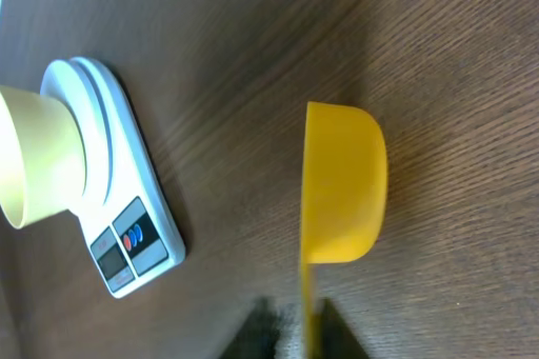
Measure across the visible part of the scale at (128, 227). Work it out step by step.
Actual size ≈ 20.6 cm
Edge pixels: (61, 60), (148, 281)
Size in the image = √((148 - 61)² + (281 - 60)²) = 238 px
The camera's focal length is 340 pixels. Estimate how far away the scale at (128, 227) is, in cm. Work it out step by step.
Distance from the camera = focal length × actual size / size in the image = 340 × 20.6 / 238 = 29.4 cm
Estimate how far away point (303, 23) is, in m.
0.175
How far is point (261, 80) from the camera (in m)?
0.199
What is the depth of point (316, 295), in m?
0.196
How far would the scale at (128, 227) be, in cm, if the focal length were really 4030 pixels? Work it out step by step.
Distance from the camera = focal length × actual size / size in the image = 4030 × 20.6 / 238 = 348.8 cm
